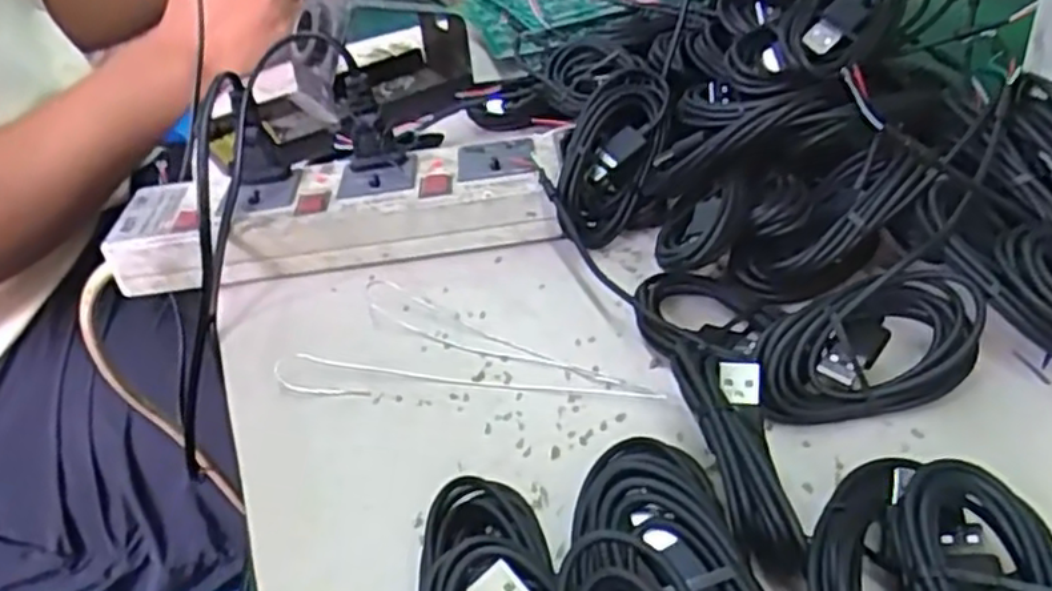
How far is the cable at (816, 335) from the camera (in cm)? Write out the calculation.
Edges: (753, 355), (986, 307)
Actual size ≈ 8.0 cm
Apparent size = sqrt((986 - 753)^2 + (355 - 307)^2) = 238 px
Focal length ≈ 850 px
Distance = focal length * actual size / apparent size = 850 * 8.0 / 238 = 28.6 cm
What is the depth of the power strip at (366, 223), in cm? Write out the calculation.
Edges: (102, 247), (541, 187)
Actual size ≈ 21.1 cm
Apparent size = sqrt((541 - 102)^2 + (247 - 187)^2) = 443 px
Distance = focal length * actual size / apparent size = 850 * 21.1 / 443 = 40.5 cm
